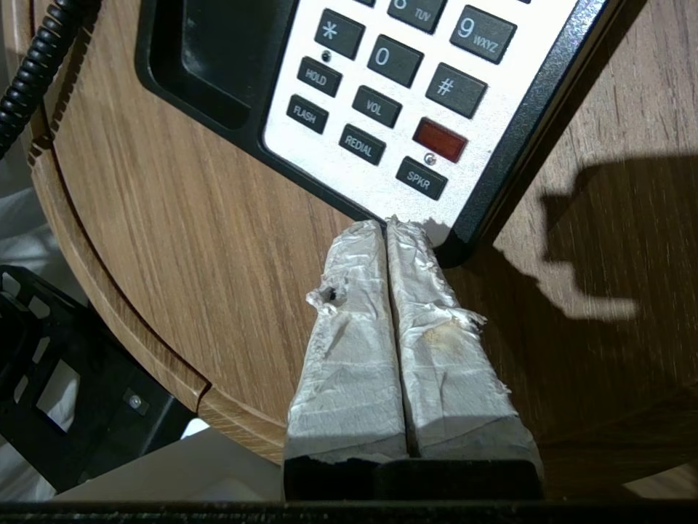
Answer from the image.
What's the camera depth reading for the spot at pixel (241,215)? A rough figure will do.
Answer: ~22cm
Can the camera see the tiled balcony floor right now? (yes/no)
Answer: no
Work out how far the SPKR key is from the camera's viewpoint. A rough figure will do.
Answer: ~14cm
I need the actual distance from the spot at pixel (388,113) to the spot at pixel (646,251), not the on-screen one. A rough figure will do.
Answer: ~9cm
Give a pixel on a white keypad panel, and its distance along the optical axis in centimeters.
Answer: (384,190), 15cm
